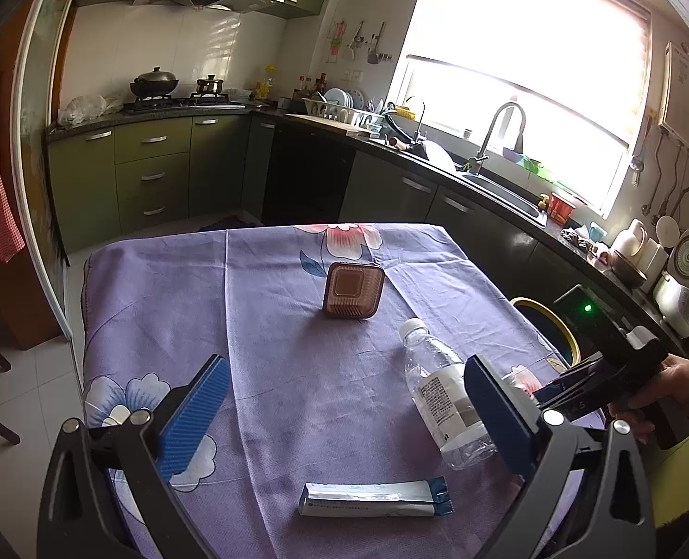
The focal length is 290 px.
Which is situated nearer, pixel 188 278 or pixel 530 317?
pixel 188 278

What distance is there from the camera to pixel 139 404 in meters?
0.185

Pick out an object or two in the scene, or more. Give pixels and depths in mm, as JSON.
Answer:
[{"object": "sink", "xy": [501, 189], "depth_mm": 1140}, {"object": "stove", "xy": [175, 103], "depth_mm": 1250}, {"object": "brown square tray", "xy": [353, 291], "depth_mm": 337}, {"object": "yellow-rimmed bin", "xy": [548, 327], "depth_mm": 590}]

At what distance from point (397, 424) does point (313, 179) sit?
1284 mm

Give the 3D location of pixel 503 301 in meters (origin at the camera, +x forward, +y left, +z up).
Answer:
(0.461, -0.289, -0.040)

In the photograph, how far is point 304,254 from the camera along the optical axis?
42.7 cm

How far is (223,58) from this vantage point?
1474 mm

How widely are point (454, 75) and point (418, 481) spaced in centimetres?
180.6

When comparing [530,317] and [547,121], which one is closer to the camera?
[530,317]

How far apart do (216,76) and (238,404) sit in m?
2.237

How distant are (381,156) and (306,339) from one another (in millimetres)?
953

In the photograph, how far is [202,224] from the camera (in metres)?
1.686

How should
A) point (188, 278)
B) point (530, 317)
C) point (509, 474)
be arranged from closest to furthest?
point (509, 474), point (188, 278), point (530, 317)

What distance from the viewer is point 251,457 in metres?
0.186

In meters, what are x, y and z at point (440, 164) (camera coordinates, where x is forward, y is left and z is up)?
(1.100, -0.408, 0.493)

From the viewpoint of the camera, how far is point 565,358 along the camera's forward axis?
0.512 meters

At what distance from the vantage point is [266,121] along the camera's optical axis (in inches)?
56.30

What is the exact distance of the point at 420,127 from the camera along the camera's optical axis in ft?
4.629
